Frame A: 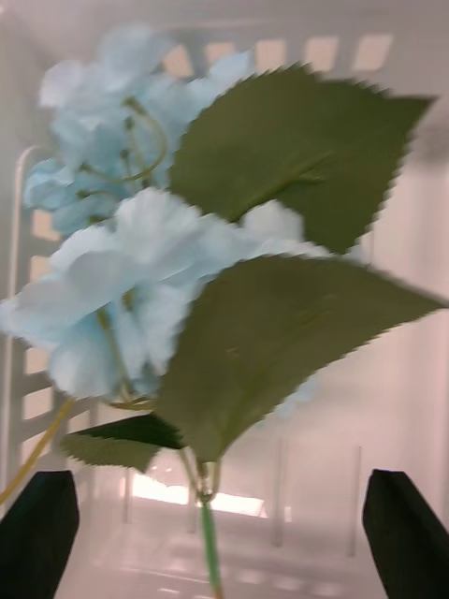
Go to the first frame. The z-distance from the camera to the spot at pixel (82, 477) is 10 inches.
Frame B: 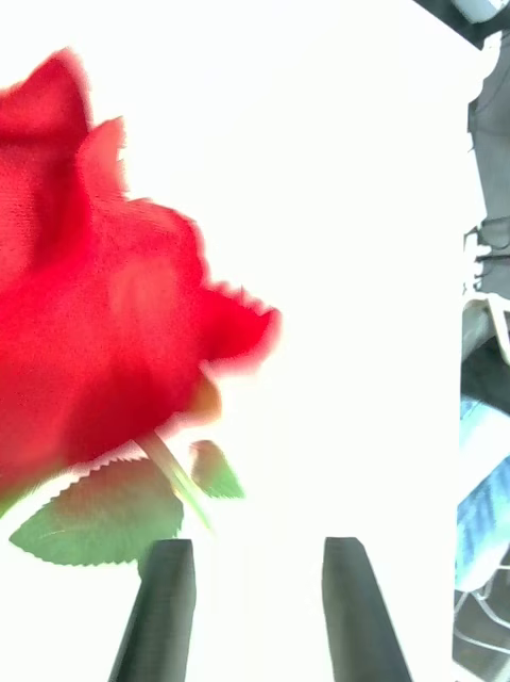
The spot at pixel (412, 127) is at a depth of 7 inches.
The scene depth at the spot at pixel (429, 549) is 8 inches.
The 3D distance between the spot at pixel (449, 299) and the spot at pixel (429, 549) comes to 5 inches.
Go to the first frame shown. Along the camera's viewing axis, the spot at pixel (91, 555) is 10 inches out.
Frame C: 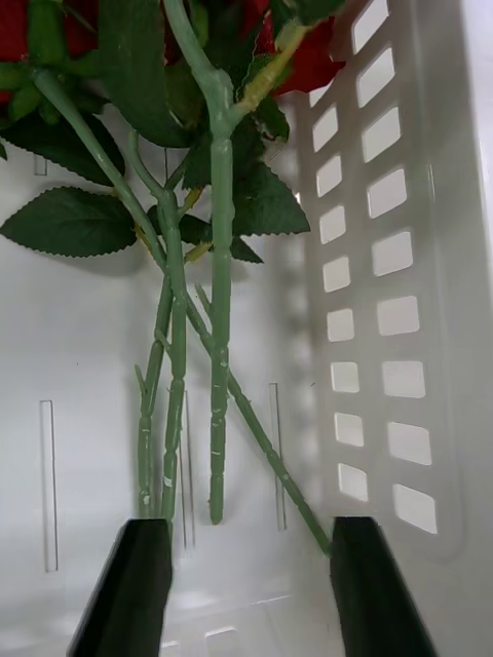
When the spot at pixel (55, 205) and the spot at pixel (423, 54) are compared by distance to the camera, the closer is the spot at pixel (423, 54).
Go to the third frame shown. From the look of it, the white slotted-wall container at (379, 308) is 7 inches from the camera.
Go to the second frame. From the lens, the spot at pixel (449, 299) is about 7 inches away.
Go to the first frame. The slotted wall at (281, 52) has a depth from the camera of 7 inches.
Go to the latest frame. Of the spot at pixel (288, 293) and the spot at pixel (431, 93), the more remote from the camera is the spot at pixel (288, 293).
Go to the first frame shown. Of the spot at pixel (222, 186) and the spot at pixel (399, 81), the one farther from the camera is the spot at pixel (399, 81).
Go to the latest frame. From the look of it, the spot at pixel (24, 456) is 7 inches from the camera.
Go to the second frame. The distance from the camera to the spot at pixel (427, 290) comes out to 8 inches.
